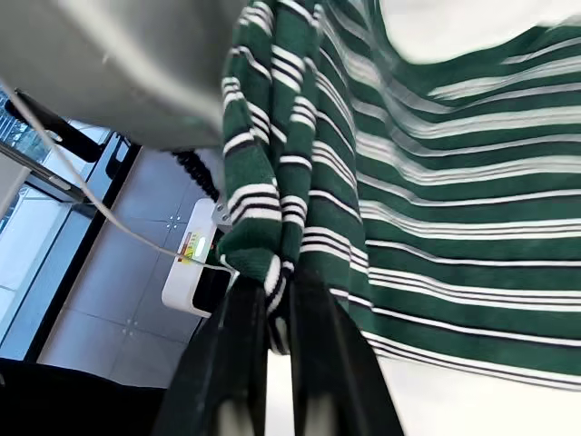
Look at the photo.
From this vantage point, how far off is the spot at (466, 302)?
about 15.9 centimeters
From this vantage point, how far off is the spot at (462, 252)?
about 16.7 centimeters
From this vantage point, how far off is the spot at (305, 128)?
about 10.9 centimeters
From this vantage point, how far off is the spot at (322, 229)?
about 11.4 centimeters
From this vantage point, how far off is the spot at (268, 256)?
about 7.9 centimeters
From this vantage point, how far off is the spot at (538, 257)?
about 15.8 centimeters
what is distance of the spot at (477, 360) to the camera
about 15.6 centimeters
